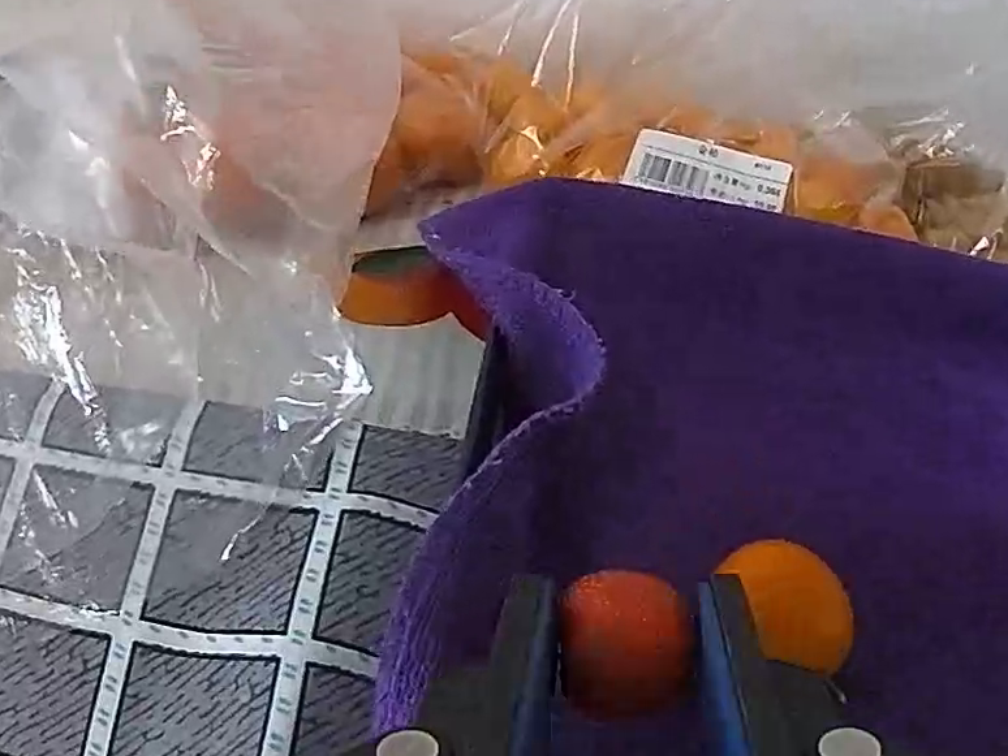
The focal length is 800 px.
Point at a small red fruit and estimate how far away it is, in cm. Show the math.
Location: (621, 638)
Endpoints: (627, 571), (627, 715)
Span in pixels = 715 - 571 = 144 px
Real span ~ 2.1 cm
Depth = focal length * real span / span in pixels = 800 * 2.1 / 144 = 11.7 cm
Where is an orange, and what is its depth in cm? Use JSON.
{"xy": [791, 603], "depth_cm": 14.8}
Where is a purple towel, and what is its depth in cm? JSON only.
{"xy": [963, 430], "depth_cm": 23.3}
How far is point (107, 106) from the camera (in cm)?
18.8
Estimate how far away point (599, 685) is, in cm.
10.7
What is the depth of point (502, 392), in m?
0.179
